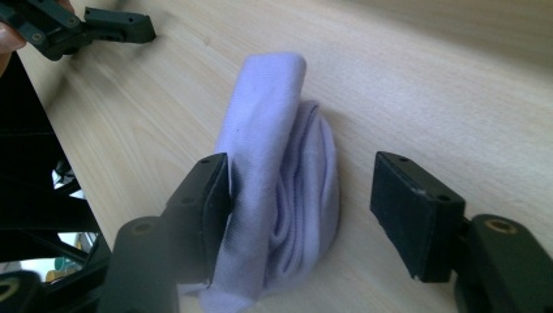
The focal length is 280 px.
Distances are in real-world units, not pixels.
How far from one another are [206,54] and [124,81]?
3.51 inches

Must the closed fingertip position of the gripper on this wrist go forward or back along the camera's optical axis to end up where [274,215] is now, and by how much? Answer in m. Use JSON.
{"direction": "back", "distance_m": 0.018}

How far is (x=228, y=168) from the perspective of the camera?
0.319 feet

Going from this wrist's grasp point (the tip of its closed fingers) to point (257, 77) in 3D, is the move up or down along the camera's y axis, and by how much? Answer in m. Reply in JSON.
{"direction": "up", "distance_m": 0.035}

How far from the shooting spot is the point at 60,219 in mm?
443

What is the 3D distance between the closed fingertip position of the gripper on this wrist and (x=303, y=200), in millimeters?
11

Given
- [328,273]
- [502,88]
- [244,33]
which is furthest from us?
[244,33]

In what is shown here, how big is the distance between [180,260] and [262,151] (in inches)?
1.53

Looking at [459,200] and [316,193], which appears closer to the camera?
[459,200]

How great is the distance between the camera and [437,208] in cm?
6.2

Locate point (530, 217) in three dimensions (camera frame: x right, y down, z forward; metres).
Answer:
(0.076, 0.018, 0.084)

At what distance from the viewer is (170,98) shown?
0.19 meters

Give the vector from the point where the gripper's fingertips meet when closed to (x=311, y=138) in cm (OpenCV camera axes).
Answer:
(0.5, -1.3, 0.1)

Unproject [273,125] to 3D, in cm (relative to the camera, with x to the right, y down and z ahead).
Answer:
(-0.1, -1.0, 9.0)

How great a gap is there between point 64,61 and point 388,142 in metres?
0.33

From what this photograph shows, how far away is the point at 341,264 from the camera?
111mm

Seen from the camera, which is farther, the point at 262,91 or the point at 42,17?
the point at 42,17

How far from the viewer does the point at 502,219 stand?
63mm

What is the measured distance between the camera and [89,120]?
240 mm

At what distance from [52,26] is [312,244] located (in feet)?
0.69

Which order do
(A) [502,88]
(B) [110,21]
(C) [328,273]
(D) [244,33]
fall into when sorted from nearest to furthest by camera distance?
(A) [502,88]
(C) [328,273]
(D) [244,33]
(B) [110,21]

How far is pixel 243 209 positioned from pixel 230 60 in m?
0.11

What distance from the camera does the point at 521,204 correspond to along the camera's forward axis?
8.6 cm

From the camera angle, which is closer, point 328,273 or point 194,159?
point 328,273

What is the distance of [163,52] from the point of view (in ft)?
0.66

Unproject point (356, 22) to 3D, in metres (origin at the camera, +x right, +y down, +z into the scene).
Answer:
(0.036, -0.059, 0.125)

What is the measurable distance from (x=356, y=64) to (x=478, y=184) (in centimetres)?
6.5
